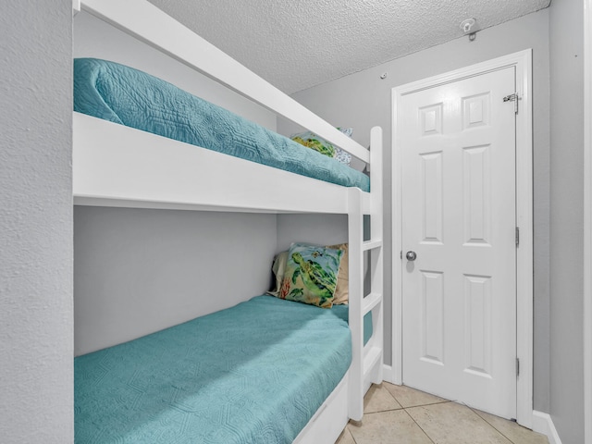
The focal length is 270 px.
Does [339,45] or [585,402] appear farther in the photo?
[339,45]

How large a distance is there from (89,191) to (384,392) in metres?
2.01

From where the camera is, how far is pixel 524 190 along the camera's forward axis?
1530 mm

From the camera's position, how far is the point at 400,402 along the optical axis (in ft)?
5.57

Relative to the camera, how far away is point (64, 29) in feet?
1.34

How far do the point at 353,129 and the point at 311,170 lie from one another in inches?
44.4

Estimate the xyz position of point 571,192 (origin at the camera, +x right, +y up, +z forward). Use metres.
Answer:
(1.19, 0.13, 1.19)

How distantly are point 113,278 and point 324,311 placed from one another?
1.17 metres

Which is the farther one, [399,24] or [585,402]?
[399,24]

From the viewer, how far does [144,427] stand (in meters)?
0.71

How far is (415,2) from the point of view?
1.44 m

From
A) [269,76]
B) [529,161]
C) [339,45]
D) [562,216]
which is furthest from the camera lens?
[269,76]

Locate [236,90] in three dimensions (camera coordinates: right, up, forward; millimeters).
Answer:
(-180, 398, 828)

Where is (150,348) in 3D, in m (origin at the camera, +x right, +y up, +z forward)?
(-0.66, -0.58, 1.25)

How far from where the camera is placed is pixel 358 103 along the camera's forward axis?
6.88ft

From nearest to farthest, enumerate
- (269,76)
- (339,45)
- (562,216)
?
1. (562,216)
2. (339,45)
3. (269,76)

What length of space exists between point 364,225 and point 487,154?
870mm

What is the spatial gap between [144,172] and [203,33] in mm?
1550

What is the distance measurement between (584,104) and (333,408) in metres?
1.66

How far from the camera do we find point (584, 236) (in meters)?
1.05

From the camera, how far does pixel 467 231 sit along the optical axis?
1.70m

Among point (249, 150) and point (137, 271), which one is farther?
point (137, 271)

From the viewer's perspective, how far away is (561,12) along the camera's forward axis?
1.30 metres
